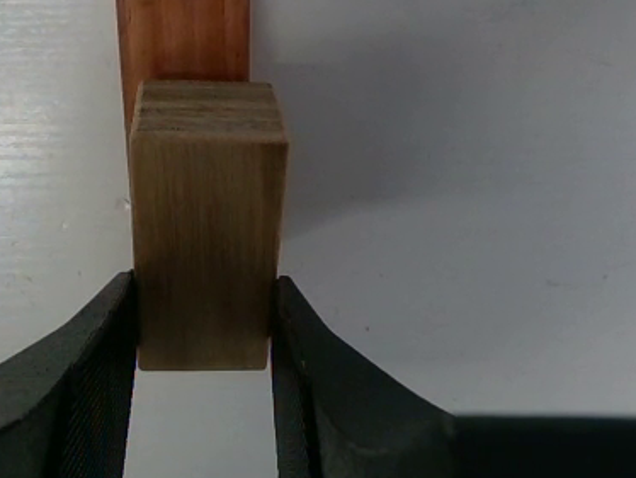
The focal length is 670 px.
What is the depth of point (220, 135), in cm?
12.3
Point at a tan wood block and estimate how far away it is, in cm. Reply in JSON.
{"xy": [208, 140], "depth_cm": 12.2}
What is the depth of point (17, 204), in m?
0.18
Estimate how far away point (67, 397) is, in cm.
8.4
